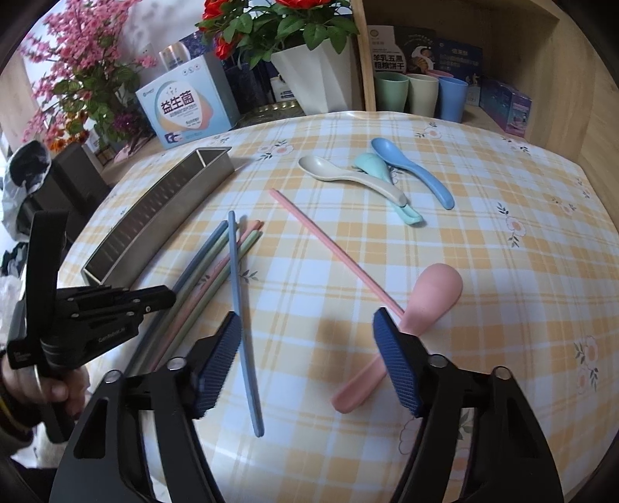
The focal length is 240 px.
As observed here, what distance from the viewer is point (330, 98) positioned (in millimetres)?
387

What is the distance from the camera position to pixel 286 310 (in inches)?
7.66

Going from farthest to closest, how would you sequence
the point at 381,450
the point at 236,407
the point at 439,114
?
the point at 439,114 → the point at 236,407 → the point at 381,450

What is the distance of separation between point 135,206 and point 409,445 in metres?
0.429

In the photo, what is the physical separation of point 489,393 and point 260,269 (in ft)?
0.673

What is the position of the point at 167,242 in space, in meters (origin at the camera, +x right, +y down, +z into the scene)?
(-0.184, -0.020, 0.282)

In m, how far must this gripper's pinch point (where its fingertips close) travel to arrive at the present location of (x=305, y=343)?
0.054

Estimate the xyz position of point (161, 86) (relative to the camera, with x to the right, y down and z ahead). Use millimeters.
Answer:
(-393, -468, 439)

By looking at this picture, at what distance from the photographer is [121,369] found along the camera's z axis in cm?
18.0

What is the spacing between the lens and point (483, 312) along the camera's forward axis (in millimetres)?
153

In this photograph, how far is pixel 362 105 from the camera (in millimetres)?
418

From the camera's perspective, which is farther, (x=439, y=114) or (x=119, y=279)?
(x=439, y=114)

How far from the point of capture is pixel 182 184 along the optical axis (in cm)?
35.8

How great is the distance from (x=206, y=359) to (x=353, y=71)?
19.49 inches

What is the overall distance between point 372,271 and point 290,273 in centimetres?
7.3

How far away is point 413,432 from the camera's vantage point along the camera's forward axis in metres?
0.118

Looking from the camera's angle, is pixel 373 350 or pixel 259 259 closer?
pixel 373 350

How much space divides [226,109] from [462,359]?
2.223ft

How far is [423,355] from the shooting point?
0.244ft

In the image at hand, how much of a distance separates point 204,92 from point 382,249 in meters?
0.583

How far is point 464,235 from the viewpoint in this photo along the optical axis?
7.94 inches

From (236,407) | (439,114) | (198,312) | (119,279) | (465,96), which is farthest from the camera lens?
(439,114)

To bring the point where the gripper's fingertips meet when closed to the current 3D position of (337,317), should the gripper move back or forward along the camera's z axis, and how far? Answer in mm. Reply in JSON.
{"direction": "forward", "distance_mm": 54}

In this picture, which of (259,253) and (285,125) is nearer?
(259,253)

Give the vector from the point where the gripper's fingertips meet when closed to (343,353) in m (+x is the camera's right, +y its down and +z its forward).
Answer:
(0.027, 0.035, 0.035)

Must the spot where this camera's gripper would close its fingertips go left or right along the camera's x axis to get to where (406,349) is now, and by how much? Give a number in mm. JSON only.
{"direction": "right", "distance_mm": 36}

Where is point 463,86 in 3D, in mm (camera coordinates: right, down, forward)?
(323, -349, 312)
